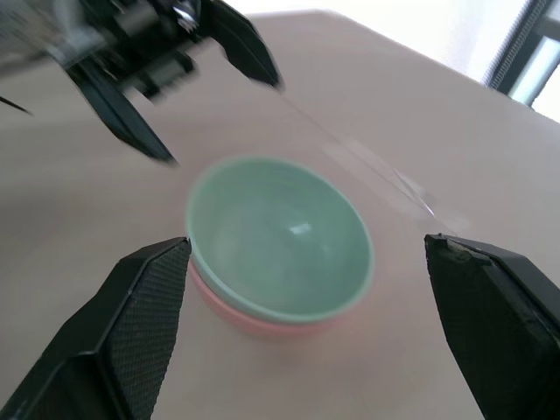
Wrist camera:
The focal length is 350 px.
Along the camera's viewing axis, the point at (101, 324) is 6.0 centimetres out.
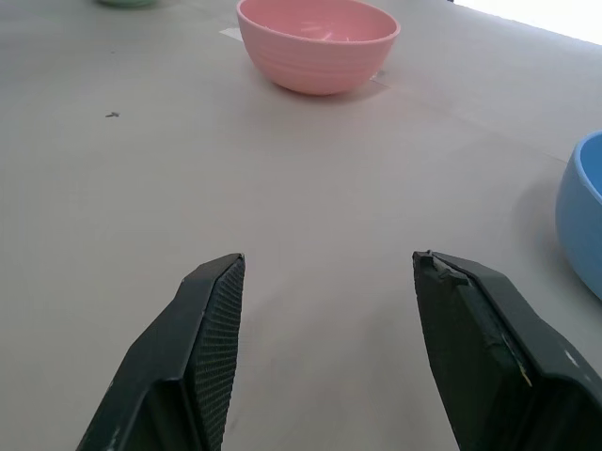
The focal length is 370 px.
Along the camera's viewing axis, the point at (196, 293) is 7.3 centimetres out.
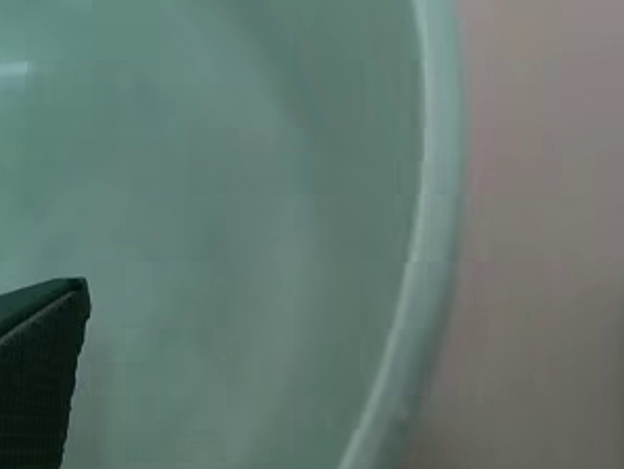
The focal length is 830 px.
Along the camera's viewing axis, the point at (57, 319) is 9.0 centimetres out.
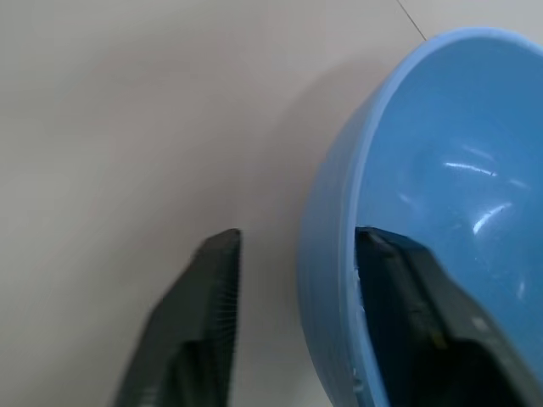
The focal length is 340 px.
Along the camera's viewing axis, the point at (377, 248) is 7.3 centimetres out.
